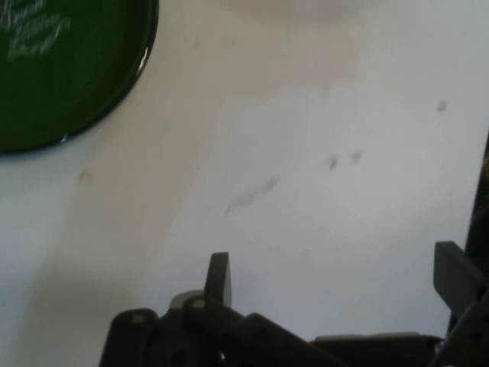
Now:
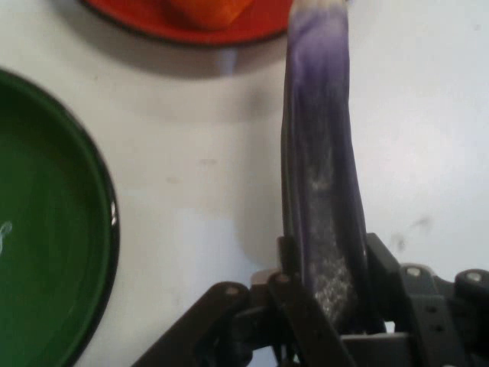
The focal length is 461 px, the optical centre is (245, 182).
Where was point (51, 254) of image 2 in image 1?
[91, 59]
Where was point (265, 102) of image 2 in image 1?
[289, 24]
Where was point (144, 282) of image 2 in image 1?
[148, 109]
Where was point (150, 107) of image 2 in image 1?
out of view
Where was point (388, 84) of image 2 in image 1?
[380, 52]
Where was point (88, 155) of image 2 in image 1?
out of view
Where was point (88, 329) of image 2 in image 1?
[102, 113]
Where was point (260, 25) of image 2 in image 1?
out of view
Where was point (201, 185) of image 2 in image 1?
[216, 61]
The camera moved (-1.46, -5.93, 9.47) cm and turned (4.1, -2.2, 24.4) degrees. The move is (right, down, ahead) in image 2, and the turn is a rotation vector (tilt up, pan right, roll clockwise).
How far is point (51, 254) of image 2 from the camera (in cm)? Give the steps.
Same point in image 1: (91, 59)
Lens distortion: small
With the camera's turn undone = (91, 59) rotated by (-4.1, 2.2, -24.4) degrees = (82, 163)
Disparity in y = 163 − 254 = -91 px
Pixels from centre = 163 − 182 = -19 px
Depth = (focal length × move down − pixels from centre × move ahead) ÷ disparity = (461 × (-5.93) − (-19) × 9.47) ÷ (-91) = (-2733.73 − (-179.93)) ÷ (-91) = -2553.8 ÷ (-91) = 28.1 cm
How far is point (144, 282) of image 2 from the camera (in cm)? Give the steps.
Same point in image 1: (148, 109)
Lens distortion: small
With the camera's turn undone = (148, 109) rotated by (-4.1, 2.2, -24.4) degrees = (152, 184)
Disparity in y = 184 − 282 = -98 px
Pixels from centre = 184 − 182 = 2 px
Depth = (focal length × move down − pixels from centre × move ahead) ÷ disparity = (461 × (-5.93) − 2 × 9.47) ÷ (-98) = (-2733.73 − 18.94) ÷ (-98) = -2752.67 ÷ (-98) = 28.1 cm
